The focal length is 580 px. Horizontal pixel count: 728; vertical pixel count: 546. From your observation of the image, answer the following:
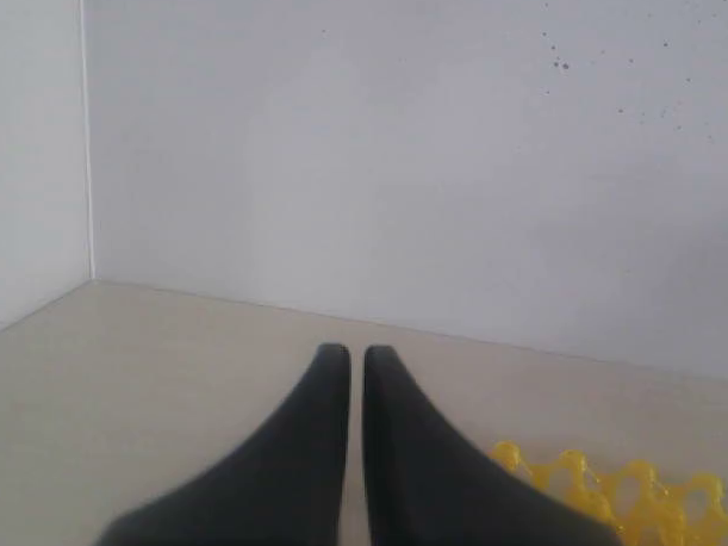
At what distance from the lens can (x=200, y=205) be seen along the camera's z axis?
68.9 centimetres

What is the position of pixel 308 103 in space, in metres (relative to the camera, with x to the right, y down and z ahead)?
(-0.061, -0.184, 0.630)

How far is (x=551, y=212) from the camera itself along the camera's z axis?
0.64 meters

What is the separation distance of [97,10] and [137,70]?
0.07m

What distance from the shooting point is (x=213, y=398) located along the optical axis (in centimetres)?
53.1

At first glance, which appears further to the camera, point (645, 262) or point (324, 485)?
point (645, 262)

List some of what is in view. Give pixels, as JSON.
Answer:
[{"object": "yellow tray", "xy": [618, 491]}]

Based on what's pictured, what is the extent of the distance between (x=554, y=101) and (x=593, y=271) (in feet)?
0.64

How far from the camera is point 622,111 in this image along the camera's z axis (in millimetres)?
595

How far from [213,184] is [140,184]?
8.9 centimetres

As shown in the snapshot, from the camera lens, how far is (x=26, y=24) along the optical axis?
55.2cm

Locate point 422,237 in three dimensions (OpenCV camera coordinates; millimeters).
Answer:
(67, -40, 670)

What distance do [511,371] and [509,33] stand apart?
0.35 meters

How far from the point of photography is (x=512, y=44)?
585mm

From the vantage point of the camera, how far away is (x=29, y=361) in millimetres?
560

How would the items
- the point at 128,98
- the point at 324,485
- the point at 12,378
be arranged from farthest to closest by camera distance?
the point at 128,98 → the point at 12,378 → the point at 324,485

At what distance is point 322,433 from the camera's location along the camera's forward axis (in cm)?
8.1

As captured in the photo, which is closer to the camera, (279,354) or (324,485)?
(324,485)
